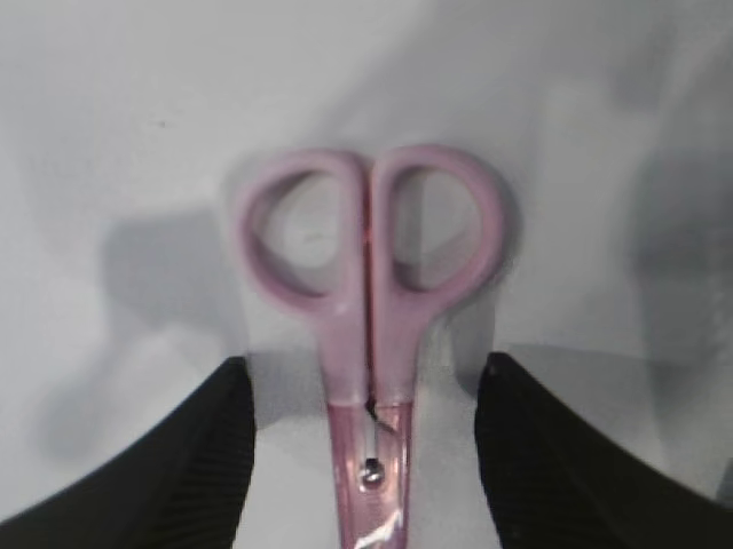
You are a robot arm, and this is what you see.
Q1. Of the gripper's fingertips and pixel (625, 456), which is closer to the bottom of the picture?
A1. pixel (625, 456)

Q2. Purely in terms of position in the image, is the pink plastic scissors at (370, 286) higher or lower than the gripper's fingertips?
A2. higher

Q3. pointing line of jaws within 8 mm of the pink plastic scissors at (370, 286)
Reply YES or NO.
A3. NO

